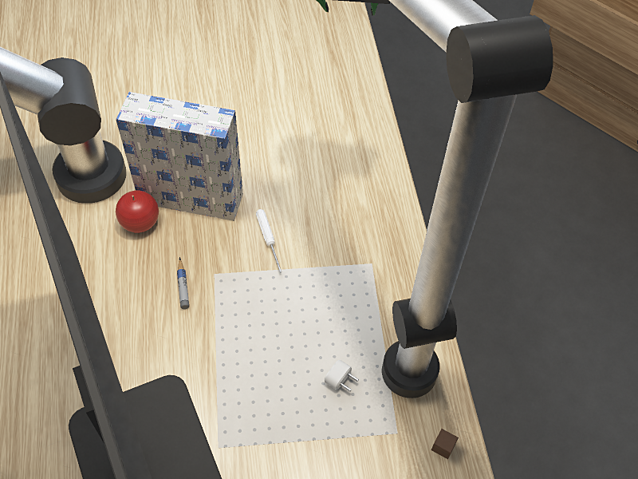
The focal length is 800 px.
(1) What is the depth value of the box at 183,154 (cm)? Leave out the unit.
Solution: 119.3
(2) I'd like the distance from the camera to the screwdriver at 266,232. [cm] Leave out the unit.
Solution: 128.4
(3) From this photo, how wide is the box at 183,154 (cm)? Leave out the unit.
Solution: 17.9
(4) Along the viewing direction, how far away is the block at 444,444 (cm)? Leave out the unit.
Solution: 108.5
(5) What is the depth value of the charger at 339,375 (cm)? Leave out the unit.
Solution: 114.1
